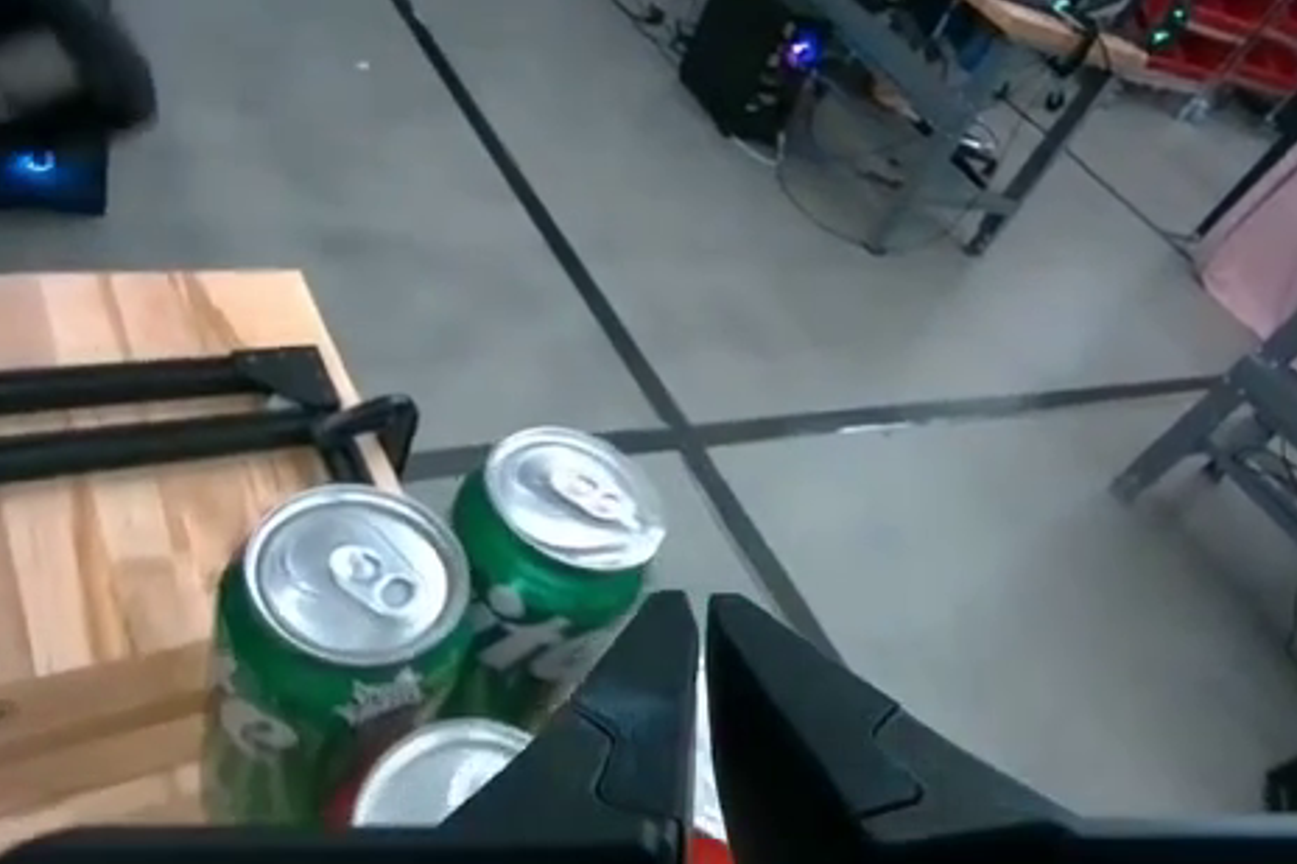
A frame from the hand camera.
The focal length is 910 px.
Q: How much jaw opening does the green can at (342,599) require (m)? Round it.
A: I'd put it at 0.06 meters.
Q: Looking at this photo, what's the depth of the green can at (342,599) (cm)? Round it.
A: Roughly 22 centimeters from the viewpoint.
